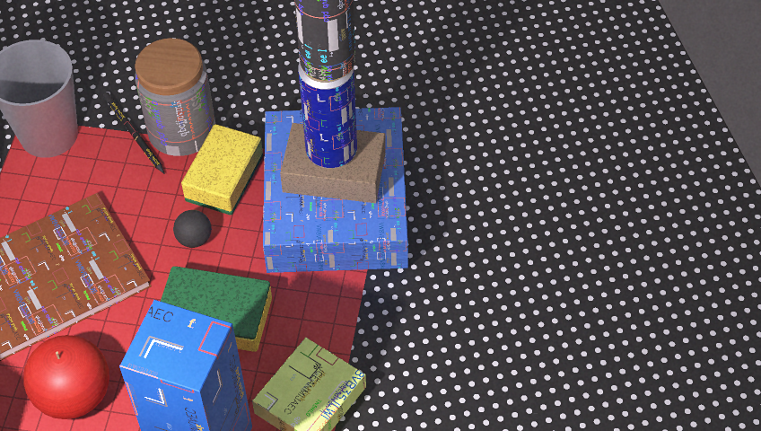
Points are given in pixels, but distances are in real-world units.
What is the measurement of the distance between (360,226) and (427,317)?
0.378 feet

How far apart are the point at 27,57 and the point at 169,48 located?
0.538ft

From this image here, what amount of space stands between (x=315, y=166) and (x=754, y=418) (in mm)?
501

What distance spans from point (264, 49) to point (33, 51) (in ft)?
0.883

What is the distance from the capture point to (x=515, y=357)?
1437 mm

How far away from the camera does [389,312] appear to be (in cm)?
146.9

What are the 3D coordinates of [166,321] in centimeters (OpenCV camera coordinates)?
(-18.4, 9.1, 123.5)

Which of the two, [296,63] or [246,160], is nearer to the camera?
[246,160]

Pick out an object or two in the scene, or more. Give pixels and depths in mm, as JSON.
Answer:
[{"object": "sponge", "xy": [223, 300], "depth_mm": 1443}]

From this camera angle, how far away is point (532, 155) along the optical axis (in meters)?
1.581

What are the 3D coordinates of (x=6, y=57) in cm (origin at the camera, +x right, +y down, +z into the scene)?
(-40.1, -17.0, 154.2)

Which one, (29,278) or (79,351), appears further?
(29,278)

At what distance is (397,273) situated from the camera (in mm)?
1496

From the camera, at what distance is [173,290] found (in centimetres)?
145.0

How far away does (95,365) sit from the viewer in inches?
53.85

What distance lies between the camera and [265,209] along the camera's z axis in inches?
58.27

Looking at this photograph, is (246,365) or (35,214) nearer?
(246,365)

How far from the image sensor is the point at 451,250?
59.48 inches
